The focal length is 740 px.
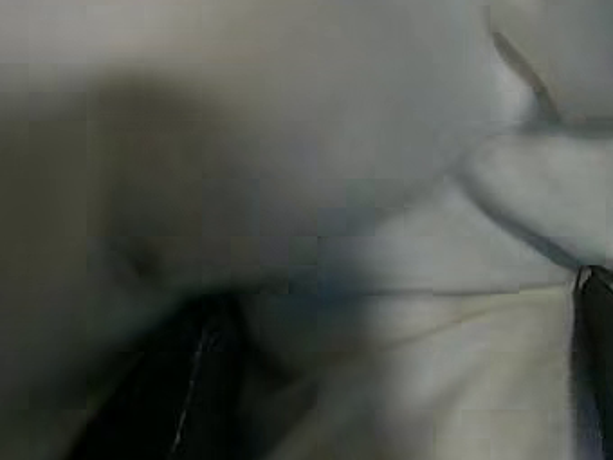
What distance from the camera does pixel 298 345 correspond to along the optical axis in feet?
0.341

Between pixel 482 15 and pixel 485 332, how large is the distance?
53mm

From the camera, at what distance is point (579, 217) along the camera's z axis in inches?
3.98

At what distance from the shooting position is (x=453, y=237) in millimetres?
102

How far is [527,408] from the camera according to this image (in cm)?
10.2

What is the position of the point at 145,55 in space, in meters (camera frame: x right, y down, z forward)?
(-0.014, -0.015, 0.063)

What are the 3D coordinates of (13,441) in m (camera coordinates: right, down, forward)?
(-0.032, 0.023, 0.083)

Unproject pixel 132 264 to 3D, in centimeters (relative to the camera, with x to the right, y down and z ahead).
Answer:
(-1.9, 0.4, 8.0)

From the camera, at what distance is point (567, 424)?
0.103m

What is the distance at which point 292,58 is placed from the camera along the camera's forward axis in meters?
0.064

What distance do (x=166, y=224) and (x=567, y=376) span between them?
0.062 meters

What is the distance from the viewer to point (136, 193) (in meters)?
0.071

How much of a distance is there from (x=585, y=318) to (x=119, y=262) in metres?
0.065

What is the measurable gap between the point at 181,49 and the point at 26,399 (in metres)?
0.044

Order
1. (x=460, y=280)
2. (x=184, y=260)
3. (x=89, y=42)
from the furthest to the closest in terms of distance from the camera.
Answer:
(x=460, y=280), (x=184, y=260), (x=89, y=42)

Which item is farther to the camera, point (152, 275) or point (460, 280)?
point (460, 280)

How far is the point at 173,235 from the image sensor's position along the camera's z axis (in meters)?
0.078

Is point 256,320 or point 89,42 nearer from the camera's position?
point 89,42

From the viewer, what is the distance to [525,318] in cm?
11.0

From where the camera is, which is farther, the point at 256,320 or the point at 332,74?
the point at 256,320

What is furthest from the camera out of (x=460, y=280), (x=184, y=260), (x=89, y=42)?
(x=460, y=280)

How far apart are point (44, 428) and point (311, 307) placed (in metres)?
0.037
